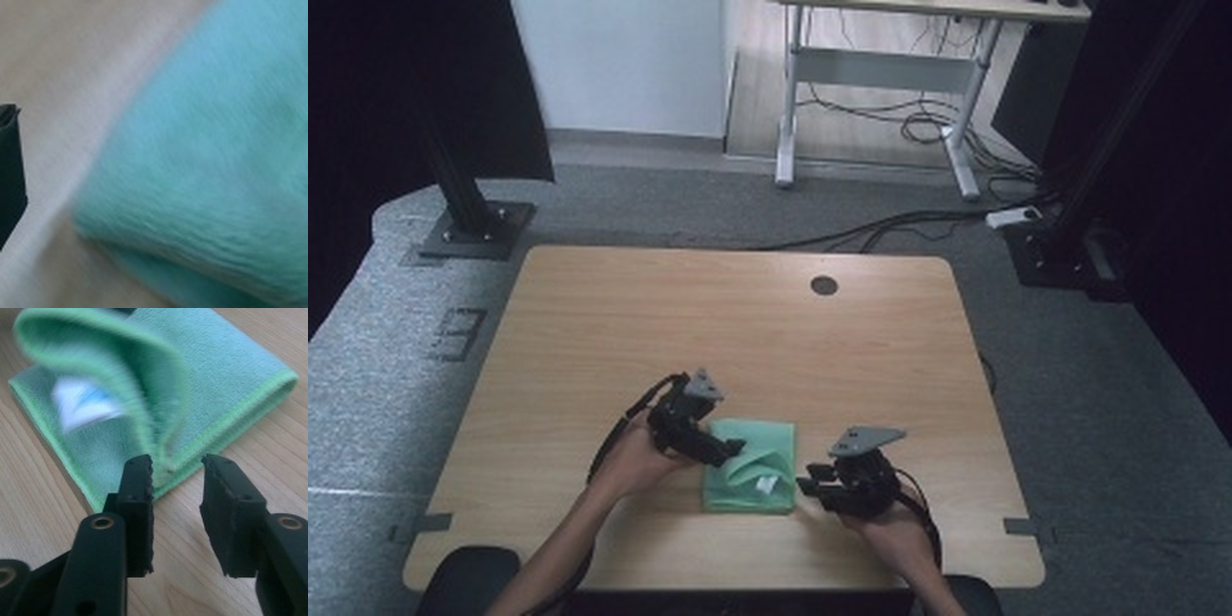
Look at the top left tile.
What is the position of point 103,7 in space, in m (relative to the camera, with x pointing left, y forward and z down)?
(0.019, 0.160, -0.056)

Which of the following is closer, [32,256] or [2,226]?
[2,226]

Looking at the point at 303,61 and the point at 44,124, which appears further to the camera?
the point at 44,124

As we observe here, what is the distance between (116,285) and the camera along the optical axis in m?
0.127

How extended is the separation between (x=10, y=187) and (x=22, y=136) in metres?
0.051

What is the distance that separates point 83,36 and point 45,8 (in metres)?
0.019

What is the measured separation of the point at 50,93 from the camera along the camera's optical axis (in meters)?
0.147

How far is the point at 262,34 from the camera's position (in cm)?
12.3

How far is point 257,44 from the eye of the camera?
0.120 meters

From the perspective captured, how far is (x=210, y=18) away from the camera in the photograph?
0.416ft

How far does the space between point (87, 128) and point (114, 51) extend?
3.2 centimetres

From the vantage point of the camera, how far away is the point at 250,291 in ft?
0.309

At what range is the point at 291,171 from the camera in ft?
0.346

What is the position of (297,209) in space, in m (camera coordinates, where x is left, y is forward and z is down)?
(-0.032, 0.096, 0.012)

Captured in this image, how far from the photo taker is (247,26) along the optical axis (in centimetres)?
12.3

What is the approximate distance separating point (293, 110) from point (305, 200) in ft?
0.088

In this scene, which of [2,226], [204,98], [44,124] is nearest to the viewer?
[2,226]

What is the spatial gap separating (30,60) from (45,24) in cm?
1.6

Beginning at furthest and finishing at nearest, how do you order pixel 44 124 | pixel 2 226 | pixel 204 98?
pixel 44 124
pixel 204 98
pixel 2 226

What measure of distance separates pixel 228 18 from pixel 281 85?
0.086ft

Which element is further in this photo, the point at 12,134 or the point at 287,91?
the point at 287,91

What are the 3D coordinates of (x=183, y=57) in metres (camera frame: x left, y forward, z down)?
(-0.008, 0.118, -0.027)

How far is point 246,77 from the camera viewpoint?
114 millimetres
